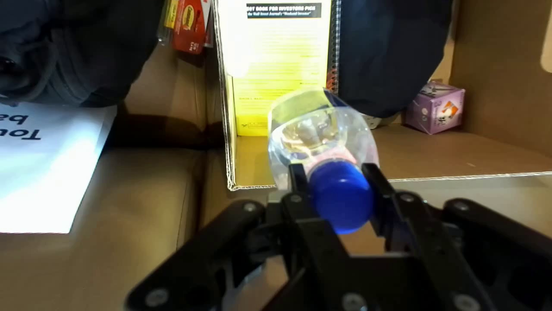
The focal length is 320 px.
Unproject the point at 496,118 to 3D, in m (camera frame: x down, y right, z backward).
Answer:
(-0.057, 0.332, -0.481)

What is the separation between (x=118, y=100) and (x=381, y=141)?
1.283ft

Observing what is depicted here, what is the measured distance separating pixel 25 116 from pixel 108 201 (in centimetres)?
16.0

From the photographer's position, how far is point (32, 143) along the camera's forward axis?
0.333 m

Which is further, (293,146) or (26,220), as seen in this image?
(26,220)

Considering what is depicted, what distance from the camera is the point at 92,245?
10.63 inches

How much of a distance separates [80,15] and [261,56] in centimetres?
23.0

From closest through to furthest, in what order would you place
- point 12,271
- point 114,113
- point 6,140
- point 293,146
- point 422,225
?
point 422,225 < point 293,146 < point 12,271 < point 6,140 < point 114,113

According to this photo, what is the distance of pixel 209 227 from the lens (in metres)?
0.108

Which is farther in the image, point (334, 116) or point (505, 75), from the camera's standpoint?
point (505, 75)

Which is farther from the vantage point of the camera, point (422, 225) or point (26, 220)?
point (26, 220)

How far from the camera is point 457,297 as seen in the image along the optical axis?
0.233 ft

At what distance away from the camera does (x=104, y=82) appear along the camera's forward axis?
358 mm

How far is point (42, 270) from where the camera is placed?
0.249m

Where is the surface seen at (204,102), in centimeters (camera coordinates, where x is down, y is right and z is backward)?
(-9.5, -13.2, -56.5)

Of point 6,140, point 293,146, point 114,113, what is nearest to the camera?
point 293,146

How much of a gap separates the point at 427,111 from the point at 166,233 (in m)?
0.446

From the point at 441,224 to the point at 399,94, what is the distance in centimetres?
46.9

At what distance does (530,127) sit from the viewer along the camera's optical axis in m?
0.434

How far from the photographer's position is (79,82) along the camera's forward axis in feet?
1.125

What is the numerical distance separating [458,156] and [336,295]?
0.443m

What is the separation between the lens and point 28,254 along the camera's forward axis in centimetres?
25.9

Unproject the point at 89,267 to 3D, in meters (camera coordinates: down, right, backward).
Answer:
(0.089, -0.151, -0.253)
